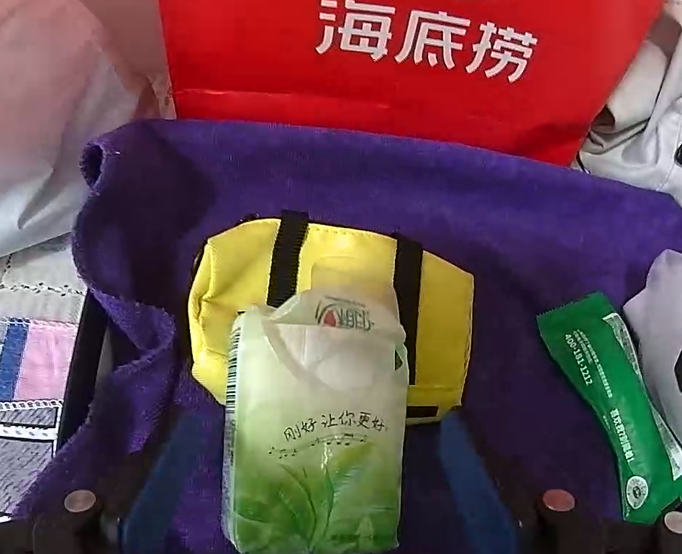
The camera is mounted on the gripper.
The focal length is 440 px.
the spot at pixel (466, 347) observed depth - 166 millimetres
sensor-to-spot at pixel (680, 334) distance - 173 millimetres
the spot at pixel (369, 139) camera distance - 204 millimetres
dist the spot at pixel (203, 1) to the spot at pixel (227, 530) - 190 millimetres
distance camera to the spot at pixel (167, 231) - 178 millimetres
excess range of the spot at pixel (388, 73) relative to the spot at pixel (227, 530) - 70 millimetres
